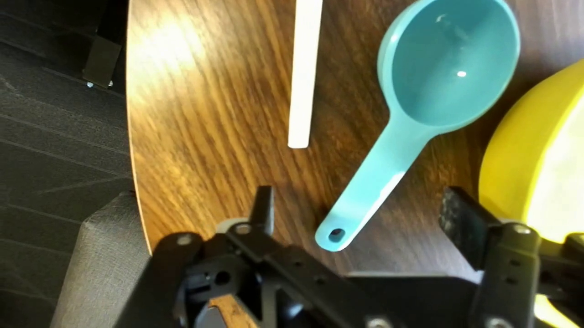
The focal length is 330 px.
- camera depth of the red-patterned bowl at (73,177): No red-patterned bowl in view.
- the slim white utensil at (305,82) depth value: 6.6in.
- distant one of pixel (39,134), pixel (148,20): Pixel (39,134).
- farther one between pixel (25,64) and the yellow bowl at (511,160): Pixel (25,64).
